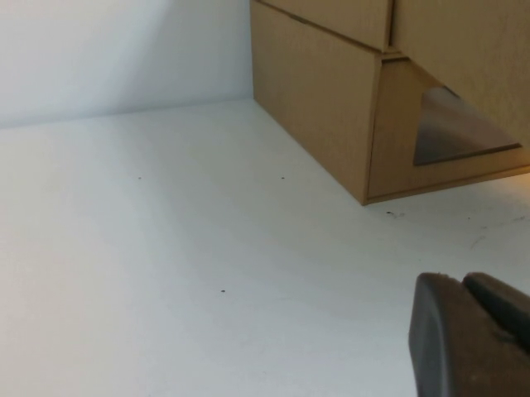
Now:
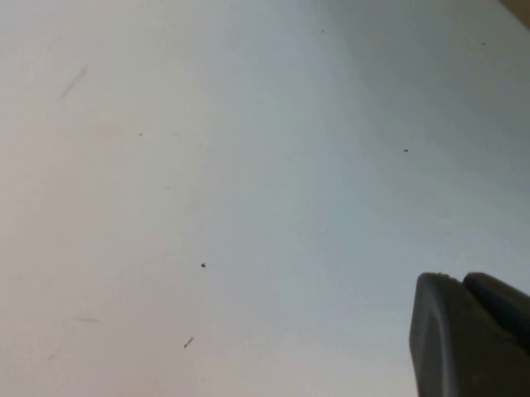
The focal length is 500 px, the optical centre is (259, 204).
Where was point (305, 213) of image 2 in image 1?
[112, 378]
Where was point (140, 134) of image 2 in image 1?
out of view
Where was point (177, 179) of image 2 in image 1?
out of view
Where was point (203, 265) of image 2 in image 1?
out of view
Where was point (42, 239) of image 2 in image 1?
out of view
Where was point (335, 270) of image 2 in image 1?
out of view
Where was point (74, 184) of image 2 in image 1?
out of view
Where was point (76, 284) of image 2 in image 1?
out of view
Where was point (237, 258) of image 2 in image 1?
out of view
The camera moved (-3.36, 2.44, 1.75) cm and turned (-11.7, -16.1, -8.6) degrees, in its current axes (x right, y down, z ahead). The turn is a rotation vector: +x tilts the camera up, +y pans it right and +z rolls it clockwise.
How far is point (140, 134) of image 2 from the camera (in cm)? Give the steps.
Match in image 1: out of view, so can't triangulate
Estimated depth ≈ 32.4 cm
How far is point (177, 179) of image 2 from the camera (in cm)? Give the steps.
Match in image 1: out of view, so can't triangulate
Estimated depth ≈ 30.8 cm
